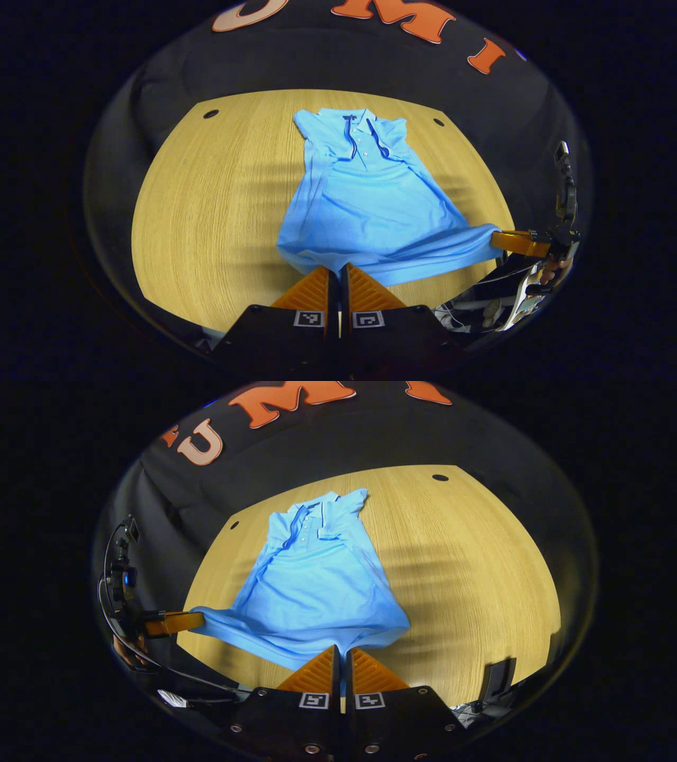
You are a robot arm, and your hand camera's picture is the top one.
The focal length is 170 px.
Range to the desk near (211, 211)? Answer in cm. That's 25.0 cm.
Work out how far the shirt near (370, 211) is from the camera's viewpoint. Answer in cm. It's 29.9 cm away.
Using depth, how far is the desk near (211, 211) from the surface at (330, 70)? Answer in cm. They're about 58.4 cm apart.
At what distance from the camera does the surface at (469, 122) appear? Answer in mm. Roughly 602 mm.
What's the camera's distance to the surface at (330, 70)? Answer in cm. About 42.8 cm.
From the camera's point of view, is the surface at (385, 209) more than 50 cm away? no
